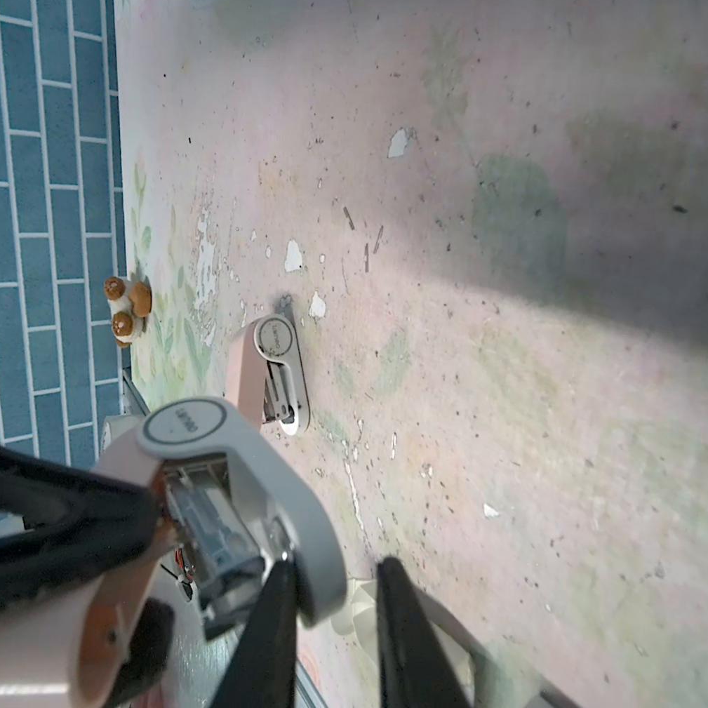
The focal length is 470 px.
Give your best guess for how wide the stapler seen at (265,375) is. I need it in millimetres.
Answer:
Around 43 mm
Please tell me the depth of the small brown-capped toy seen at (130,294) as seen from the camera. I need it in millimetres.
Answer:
Around 578 mm
